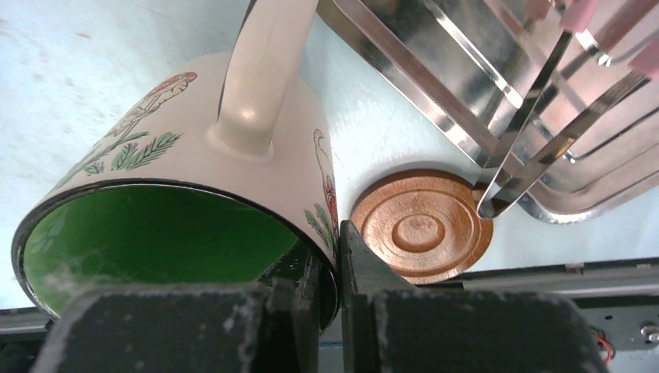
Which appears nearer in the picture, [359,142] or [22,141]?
[359,142]

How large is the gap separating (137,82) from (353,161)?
0.154 metres

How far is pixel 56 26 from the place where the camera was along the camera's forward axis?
0.204 metres

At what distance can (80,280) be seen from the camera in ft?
0.390

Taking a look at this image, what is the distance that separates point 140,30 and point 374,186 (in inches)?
7.10

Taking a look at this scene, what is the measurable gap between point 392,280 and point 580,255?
26.8 cm

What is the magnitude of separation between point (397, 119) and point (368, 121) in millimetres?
19

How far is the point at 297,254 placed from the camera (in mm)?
104

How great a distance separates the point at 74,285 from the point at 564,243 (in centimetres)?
31.5

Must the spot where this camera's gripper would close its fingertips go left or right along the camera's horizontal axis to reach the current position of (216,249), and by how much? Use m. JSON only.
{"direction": "left", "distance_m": 0.053}

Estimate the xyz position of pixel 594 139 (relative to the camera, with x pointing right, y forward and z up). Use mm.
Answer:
(170, 214, 31)

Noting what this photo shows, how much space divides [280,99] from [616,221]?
284 millimetres

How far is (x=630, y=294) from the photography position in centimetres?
28.9

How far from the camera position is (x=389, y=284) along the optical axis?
3.17 inches

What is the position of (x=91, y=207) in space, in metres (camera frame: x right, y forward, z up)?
(-0.086, 0.119, -0.007)

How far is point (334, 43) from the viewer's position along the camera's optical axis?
0.196 m

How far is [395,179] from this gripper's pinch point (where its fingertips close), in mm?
101

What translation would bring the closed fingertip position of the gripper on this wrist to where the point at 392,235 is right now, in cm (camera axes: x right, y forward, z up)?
(4.8, 11.5, -2.1)

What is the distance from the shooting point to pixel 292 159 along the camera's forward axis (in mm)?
110

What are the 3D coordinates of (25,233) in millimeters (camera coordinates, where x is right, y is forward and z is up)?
(-86, 92, -13)

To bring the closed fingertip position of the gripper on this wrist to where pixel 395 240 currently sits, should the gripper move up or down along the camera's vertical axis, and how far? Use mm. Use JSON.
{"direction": "down", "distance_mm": 25}

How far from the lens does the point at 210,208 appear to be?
0.155 metres

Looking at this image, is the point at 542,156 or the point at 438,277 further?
the point at 438,277

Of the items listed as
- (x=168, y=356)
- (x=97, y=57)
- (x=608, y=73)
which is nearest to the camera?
(x=168, y=356)

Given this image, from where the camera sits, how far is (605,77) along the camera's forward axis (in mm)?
192

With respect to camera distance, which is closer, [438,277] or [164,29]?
[164,29]

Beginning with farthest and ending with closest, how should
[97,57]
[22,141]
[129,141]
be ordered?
[22,141]
[97,57]
[129,141]
